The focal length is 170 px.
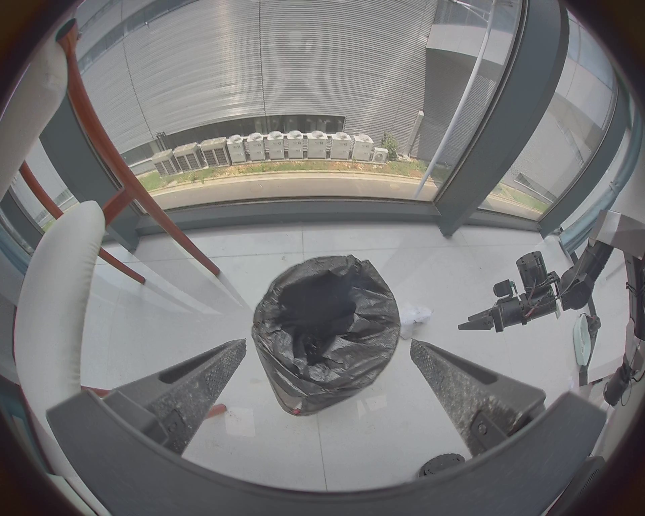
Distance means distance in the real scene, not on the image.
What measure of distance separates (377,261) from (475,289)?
0.471 metres

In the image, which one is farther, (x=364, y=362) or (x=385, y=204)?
(x=385, y=204)

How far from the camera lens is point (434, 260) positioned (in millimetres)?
642

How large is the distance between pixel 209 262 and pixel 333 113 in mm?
583

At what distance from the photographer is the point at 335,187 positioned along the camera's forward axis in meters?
0.670

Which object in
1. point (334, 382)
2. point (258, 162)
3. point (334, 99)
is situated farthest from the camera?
point (258, 162)

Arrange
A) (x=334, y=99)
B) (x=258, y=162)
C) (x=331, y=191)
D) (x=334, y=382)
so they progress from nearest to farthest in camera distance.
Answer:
(x=334, y=382), (x=334, y=99), (x=258, y=162), (x=331, y=191)

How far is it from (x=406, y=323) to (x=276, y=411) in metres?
0.436

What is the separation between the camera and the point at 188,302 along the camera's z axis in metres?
0.482

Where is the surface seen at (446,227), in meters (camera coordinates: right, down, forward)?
(0.575, -0.141, 0.693)

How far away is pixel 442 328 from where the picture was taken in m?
0.503

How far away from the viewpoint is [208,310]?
478 millimetres

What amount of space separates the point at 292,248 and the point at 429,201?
0.691 m

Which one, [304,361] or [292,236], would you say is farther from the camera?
[292,236]

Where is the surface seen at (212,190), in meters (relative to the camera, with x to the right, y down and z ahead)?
(-0.432, -0.269, 0.595)

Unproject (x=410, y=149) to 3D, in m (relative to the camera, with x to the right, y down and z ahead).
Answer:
(0.323, -0.395, 0.526)

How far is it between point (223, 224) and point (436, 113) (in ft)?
2.838

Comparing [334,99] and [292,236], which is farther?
[292,236]

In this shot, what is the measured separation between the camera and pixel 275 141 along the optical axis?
18.88 inches

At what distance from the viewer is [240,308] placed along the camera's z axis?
1.626 ft

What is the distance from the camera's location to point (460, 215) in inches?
23.63

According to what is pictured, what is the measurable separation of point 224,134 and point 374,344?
2.200 feet

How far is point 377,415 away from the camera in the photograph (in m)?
0.368
